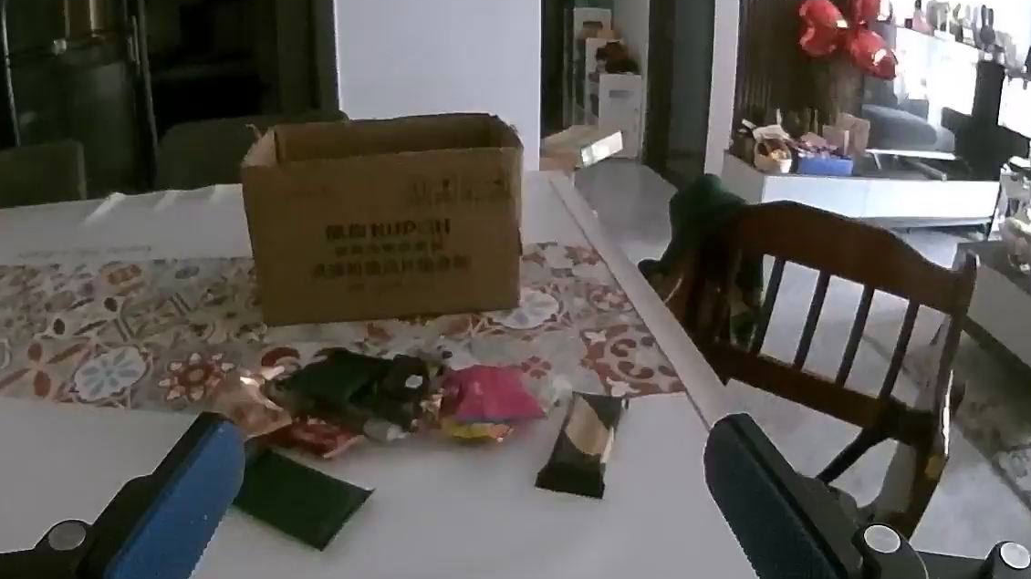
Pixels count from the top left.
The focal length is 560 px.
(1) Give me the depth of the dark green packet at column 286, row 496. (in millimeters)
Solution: 295mm
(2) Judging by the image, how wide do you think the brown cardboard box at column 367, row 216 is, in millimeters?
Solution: 228mm
